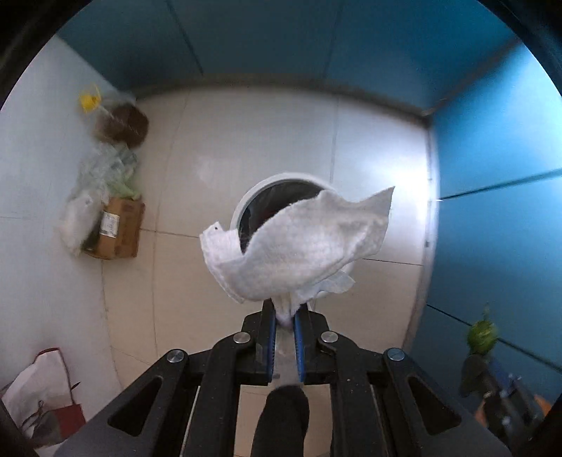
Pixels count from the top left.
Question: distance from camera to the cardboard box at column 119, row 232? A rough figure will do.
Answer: 58 cm

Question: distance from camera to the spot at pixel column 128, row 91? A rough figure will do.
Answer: 59 cm

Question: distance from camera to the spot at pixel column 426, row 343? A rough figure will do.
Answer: 46 cm

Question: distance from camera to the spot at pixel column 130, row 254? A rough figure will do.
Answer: 66 cm

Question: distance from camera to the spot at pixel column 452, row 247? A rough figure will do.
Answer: 44 cm

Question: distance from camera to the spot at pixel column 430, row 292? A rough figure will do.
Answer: 51 cm

